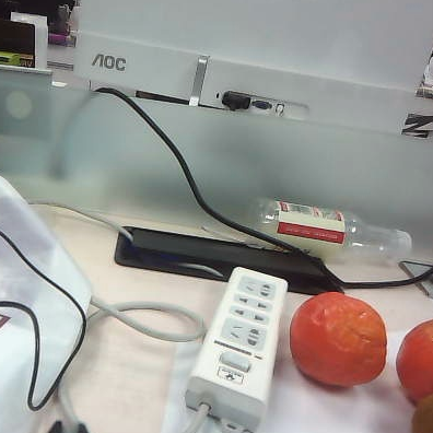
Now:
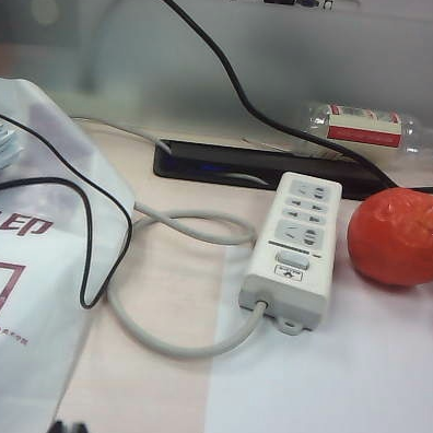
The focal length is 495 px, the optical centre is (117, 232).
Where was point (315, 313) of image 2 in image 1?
[254, 416]
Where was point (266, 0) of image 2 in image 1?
[224, 102]
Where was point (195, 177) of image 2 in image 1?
[153, 267]
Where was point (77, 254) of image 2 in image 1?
[29, 353]
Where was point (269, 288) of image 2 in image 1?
[212, 390]
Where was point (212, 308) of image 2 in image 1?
[159, 408]
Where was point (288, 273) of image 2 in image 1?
[229, 376]
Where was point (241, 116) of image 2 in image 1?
[200, 206]
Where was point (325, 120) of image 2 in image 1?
[275, 216]
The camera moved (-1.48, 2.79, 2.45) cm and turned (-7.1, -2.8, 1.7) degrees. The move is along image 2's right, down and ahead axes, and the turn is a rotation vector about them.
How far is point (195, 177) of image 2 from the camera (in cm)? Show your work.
Match in image 1: (153, 267)
Lens distortion: small
Corrected for the turn = (153, 267) rotated by (7.1, 2.8, -1.7) degrees = (178, 204)
Parallax in y = 204 - 177 = 27 px
Pixels from centre = 204 - 232 = -28 px
Depth = (focal length × move down - pixels from centre × move ahead) / parallax = (495 × 2.79 - (-28) × 2.45) / 27 = (1381.05 - (-68.6)) / 27 = 1449.65 / 27 = 53.7 cm
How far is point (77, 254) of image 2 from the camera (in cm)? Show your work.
Match in image 1: (29, 353)
Lens distortion: small
Corrected for the turn = (29, 353) rotated by (7.1, 2.8, -1.7) degrees = (58, 291)
Parallax in y = 291 - 254 = 37 px
Pixels from centre = 291 - 232 = 59 px
Depth = (focal length × move down - pixels from centre × move ahead) / parallax = (495 × 2.79 - 59 × 2.45) / 37 = (1381.05 - 144.55) / 37 = 1236.5 / 37 = 33.4 cm
